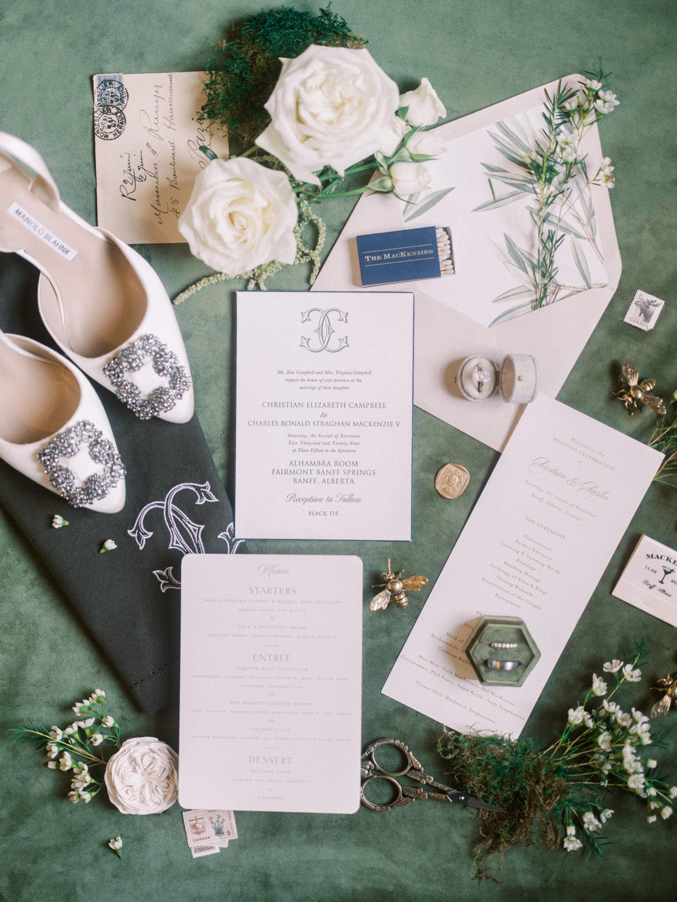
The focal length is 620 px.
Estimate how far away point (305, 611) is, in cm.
42.8
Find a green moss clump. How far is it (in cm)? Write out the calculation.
Position in the image: (508, 790)
Edge pixels: (447, 733), (553, 848)
Apparent size = √((553 − 447)² + (848 − 733)²) = 156 px
Actual size ≈ 10.8 cm
Depth = focal length × actual size ÷ apparent size = 620 × 10.8 ÷ 156 = 42.9 cm
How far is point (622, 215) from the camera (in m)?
0.434
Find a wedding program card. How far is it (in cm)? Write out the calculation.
Position in the image: (524, 563)
Edge pixels: (434, 717), (602, 425)
Apparent size = √((602 − 434)² + (717 − 425)²) = 337 px
Actual size ≈ 24.0 cm
Depth = focal length × actual size ÷ apparent size = 620 × 24.0 ÷ 337 = 44.2 cm
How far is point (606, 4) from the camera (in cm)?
43.1
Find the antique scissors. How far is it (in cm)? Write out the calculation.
Position in the image: (413, 775)
Edge pixels: (363, 764), (504, 811)
Apparent size = √((504 − 363)² + (811 − 764)²) = 149 px
Actual size ≈ 10.5 cm
Depth = focal length × actual size ÷ apparent size = 620 × 10.5 ÷ 149 = 43.7 cm
